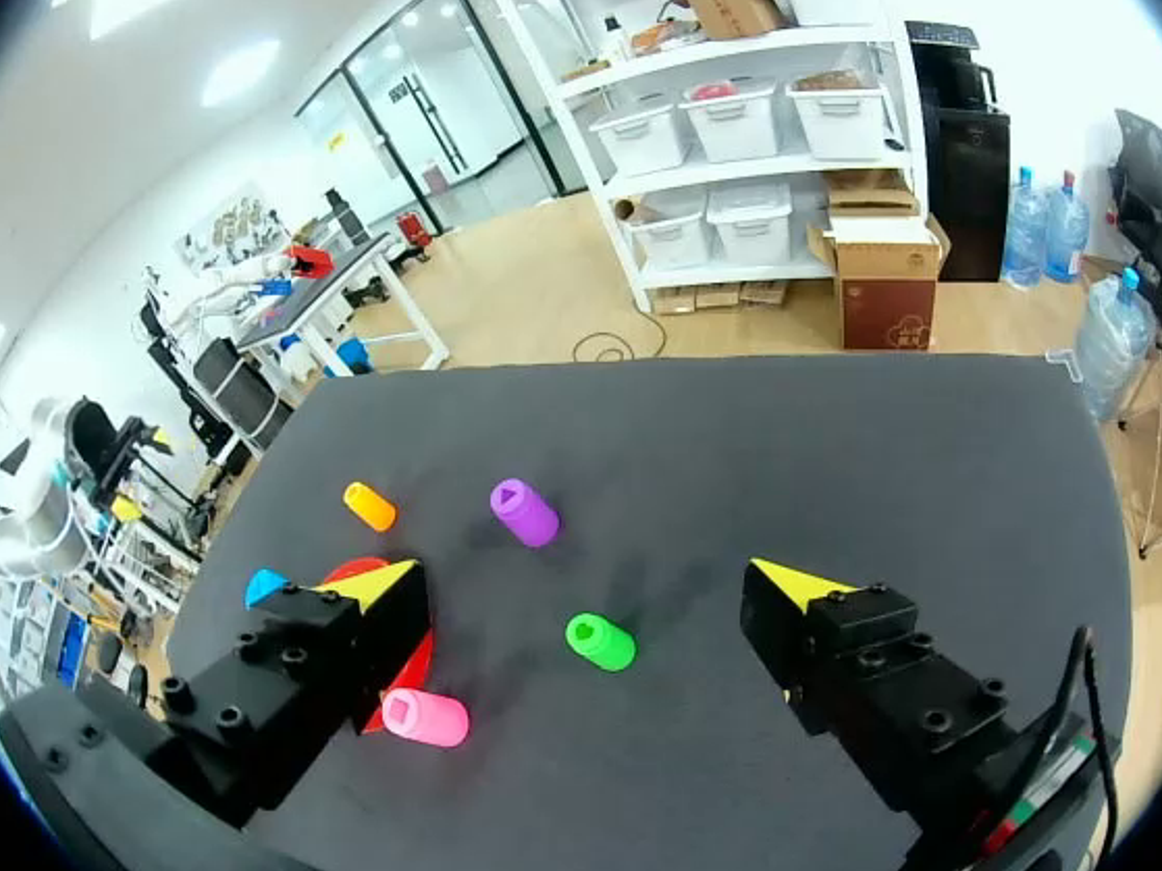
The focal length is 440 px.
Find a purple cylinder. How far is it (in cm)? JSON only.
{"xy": [514, 502], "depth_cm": 31.5}
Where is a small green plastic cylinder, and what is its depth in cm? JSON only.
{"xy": [593, 637], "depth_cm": 22.5}
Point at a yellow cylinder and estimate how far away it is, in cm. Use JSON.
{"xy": [362, 499], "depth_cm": 40.0}
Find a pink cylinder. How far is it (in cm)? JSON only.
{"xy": [437, 720], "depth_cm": 22.7}
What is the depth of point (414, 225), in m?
3.47
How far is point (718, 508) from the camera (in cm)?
31.0
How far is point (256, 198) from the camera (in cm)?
263.0
